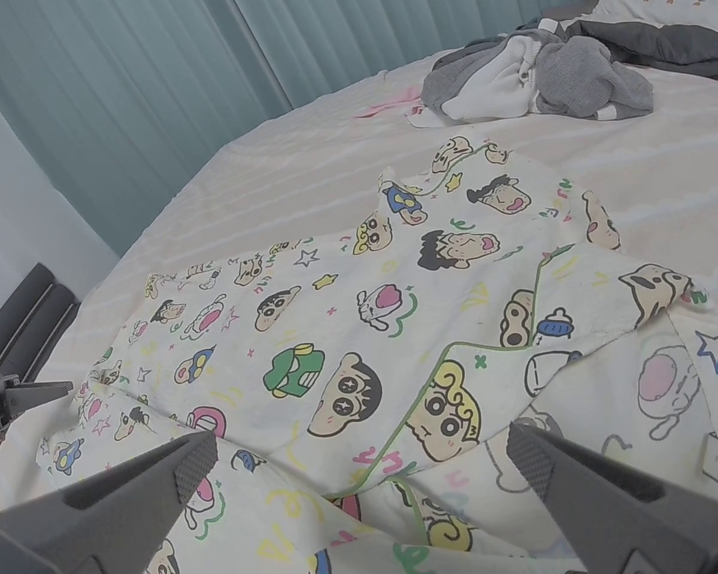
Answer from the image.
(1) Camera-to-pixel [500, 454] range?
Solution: Close to 12.8 cm.
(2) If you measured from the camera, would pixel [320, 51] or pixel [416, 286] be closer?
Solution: Pixel [416, 286] is nearer.
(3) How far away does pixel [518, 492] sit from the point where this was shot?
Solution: It's 11.3 cm away.
